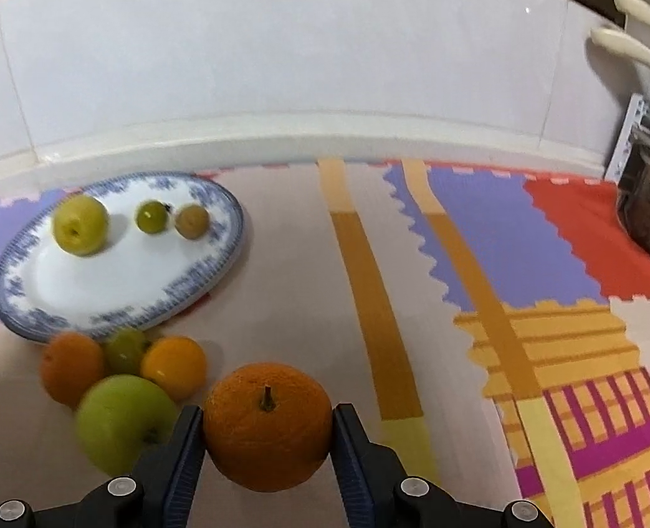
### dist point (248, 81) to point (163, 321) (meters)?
A straight line from point (248, 81) to point (163, 321) would be 0.240 metres long.

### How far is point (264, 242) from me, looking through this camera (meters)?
Point (264, 242) lies at roughly 0.295 metres from the camera.

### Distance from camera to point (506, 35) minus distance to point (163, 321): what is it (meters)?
The distance from the camera to point (506, 35) exceeds that to point (163, 321) by 0.093 metres.

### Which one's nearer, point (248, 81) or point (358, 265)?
Between point (248, 81) and point (358, 265), the lens is nearest to point (358, 265).

